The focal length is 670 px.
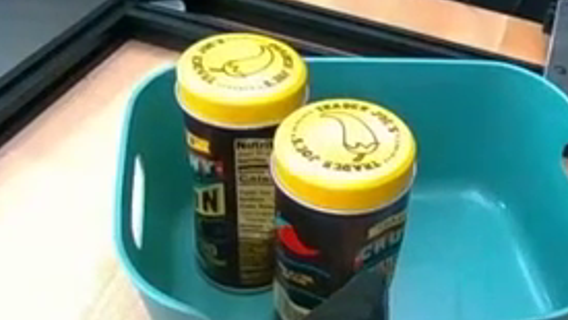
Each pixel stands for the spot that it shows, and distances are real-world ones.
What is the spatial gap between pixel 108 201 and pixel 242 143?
0.130 meters

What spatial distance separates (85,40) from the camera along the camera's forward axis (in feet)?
1.477

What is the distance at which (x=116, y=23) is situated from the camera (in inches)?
18.55

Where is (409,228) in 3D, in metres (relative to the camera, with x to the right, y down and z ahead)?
(0.068, 0.036, 0.352)

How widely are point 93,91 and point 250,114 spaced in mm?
210

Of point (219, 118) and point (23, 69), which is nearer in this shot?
point (219, 118)

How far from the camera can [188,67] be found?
0.262 m

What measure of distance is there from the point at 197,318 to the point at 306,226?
0.151ft

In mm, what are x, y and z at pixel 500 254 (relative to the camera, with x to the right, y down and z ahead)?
(115, 50, 338)

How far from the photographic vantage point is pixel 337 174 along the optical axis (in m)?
0.217

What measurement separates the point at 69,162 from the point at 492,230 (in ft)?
0.760

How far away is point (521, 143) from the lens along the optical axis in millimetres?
339

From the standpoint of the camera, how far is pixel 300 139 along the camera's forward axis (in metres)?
0.229

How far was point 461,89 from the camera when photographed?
341 mm

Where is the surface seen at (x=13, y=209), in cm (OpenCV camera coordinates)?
(-13.0, 2.5, 36.1)

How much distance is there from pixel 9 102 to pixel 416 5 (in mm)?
312

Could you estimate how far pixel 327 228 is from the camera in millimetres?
227

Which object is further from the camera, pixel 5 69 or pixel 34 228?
pixel 5 69

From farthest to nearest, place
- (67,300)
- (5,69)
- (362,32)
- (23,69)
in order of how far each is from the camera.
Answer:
1. (5,69)
2. (362,32)
3. (23,69)
4. (67,300)

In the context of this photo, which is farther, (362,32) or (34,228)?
(362,32)

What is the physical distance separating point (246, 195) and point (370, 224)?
68mm

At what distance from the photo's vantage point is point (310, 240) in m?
0.235

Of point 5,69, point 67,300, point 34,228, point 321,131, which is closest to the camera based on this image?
point 321,131
